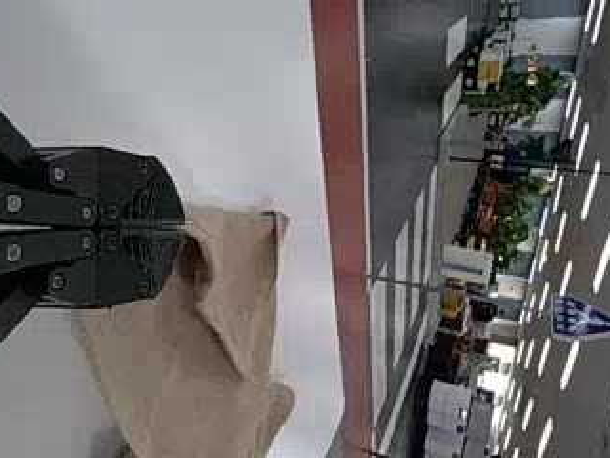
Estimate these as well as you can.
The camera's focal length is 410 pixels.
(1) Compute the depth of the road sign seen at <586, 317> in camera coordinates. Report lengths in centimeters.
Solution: ~293 cm
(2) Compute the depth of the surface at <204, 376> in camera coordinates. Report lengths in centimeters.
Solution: ~41 cm
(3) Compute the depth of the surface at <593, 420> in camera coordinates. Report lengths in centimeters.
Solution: ~510 cm
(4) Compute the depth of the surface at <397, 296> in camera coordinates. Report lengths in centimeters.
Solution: ~523 cm
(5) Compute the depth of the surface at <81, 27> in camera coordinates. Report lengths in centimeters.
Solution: ~27 cm
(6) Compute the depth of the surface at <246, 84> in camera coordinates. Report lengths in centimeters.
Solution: ~43 cm
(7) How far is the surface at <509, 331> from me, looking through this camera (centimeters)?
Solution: ~958 cm
